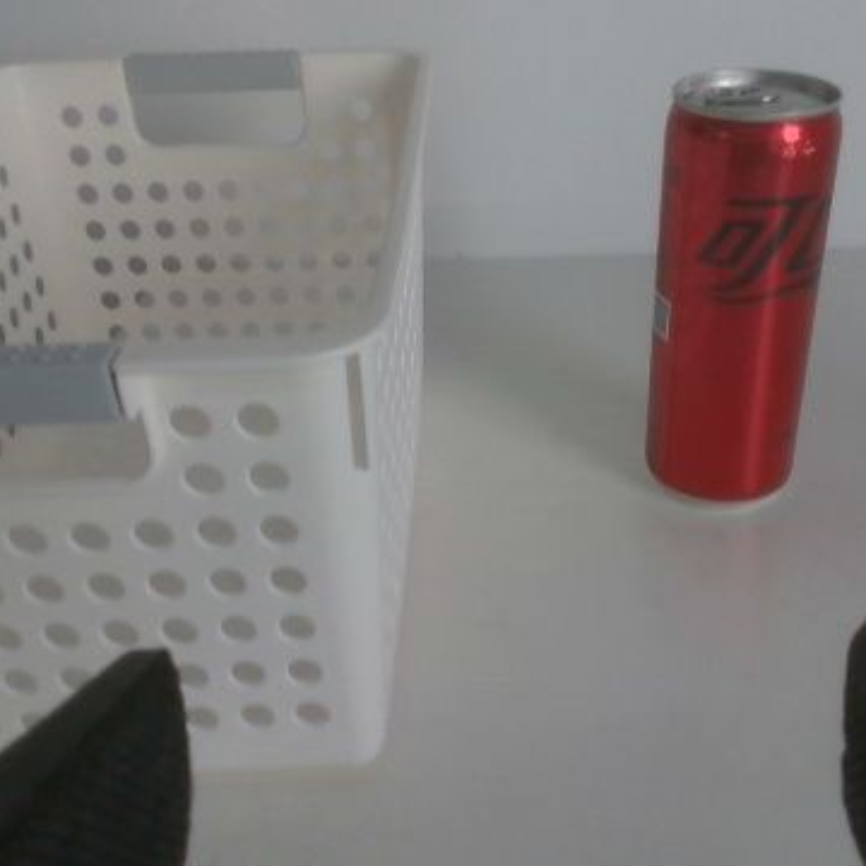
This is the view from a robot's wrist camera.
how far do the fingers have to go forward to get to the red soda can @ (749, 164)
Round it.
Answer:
23 centimeters
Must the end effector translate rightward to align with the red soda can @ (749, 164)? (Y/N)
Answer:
Y
